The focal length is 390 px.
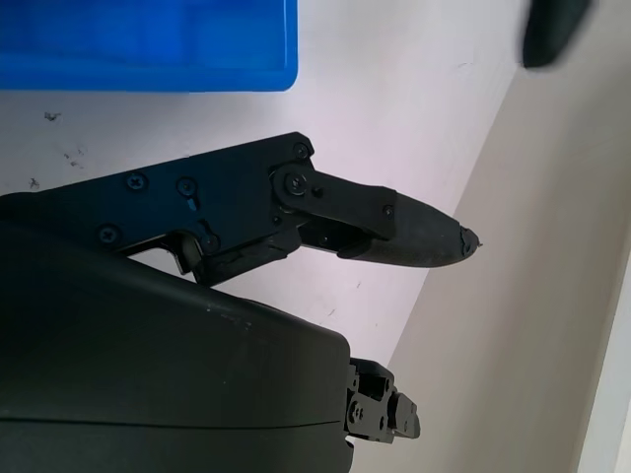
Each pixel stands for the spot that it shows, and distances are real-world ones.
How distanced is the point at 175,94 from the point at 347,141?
6.72 inches

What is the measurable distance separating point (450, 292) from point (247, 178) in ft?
1.811

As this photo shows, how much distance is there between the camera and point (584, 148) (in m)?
0.623

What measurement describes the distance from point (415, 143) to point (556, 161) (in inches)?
12.65

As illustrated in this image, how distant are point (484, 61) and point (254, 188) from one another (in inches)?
23.65

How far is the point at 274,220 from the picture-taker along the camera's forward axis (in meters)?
0.081

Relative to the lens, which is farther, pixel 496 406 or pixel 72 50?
pixel 496 406

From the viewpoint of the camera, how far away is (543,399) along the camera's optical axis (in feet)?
1.677

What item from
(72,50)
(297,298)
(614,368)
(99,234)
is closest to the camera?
(99,234)

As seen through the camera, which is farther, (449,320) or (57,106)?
(449,320)

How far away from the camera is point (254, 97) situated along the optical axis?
0.838 ft

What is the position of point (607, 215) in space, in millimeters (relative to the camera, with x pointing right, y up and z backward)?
(429, 34, -580)

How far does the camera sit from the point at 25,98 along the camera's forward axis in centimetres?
16.1

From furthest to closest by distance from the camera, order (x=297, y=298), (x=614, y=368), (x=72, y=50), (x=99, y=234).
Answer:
(x=614, y=368) → (x=297, y=298) → (x=72, y=50) → (x=99, y=234)

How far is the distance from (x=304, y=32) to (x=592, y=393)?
559 mm

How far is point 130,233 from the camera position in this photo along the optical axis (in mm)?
67

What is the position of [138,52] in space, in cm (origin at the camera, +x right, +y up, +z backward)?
(-8.9, 8.9, -18.5)

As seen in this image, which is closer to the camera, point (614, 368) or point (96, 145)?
point (96, 145)

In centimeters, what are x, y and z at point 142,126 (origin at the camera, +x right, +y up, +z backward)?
(-9.5, 5.8, -20.2)

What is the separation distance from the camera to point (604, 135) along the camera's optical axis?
0.624 metres

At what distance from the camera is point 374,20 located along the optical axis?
339 mm

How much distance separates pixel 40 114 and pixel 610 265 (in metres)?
0.670

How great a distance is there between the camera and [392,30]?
36.5cm
